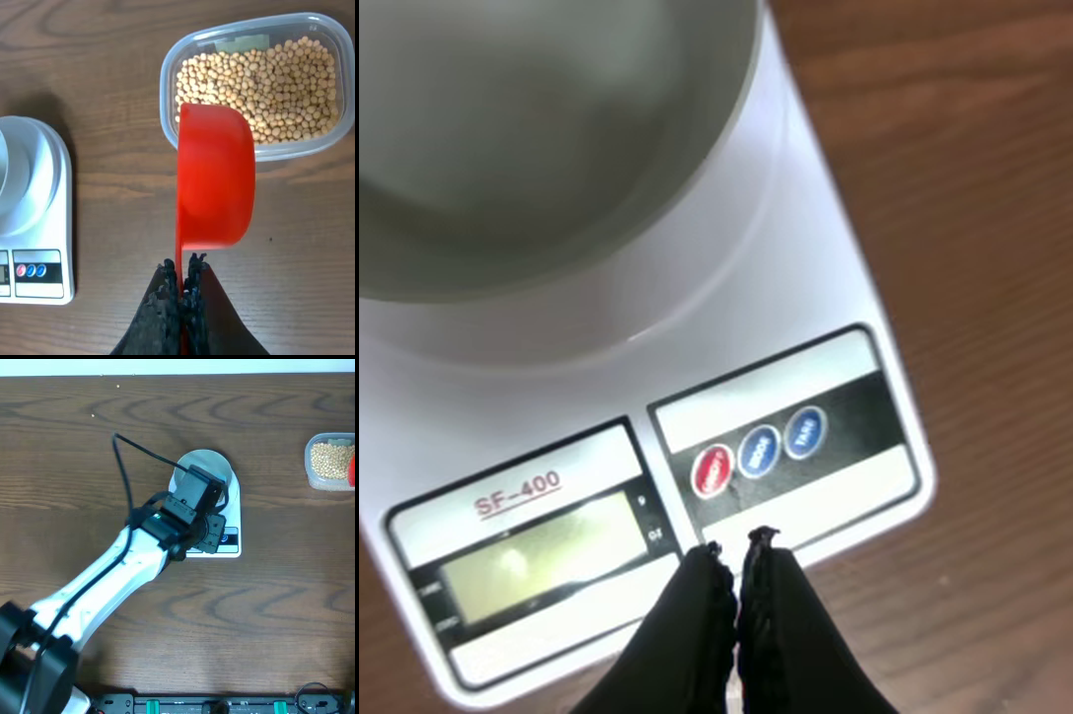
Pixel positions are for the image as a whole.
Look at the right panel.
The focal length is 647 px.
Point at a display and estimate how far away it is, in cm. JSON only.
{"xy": [542, 555], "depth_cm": 17.3}
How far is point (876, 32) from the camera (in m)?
0.215
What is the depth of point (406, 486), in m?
0.165
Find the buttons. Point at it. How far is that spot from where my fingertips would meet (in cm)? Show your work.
Where the fingertips would meet: pixel (735, 586), depth ≈ 9.5 cm
Buttons: pixel (758, 447), depth ≈ 18.3 cm
Ahead = object depth - fingertip depth = 18.3 - 9.5 = 8.8 cm
Right of the fingertips ≈ 0.5 cm
Down from the fingertips ≈ -0.8 cm
Distance = sqrt(ahead^2 + right^2 + down^2) = sqrt(8.8^2 + 0.5^2 + (-0.8)^2) = 8.9 cm
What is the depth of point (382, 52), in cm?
15.2
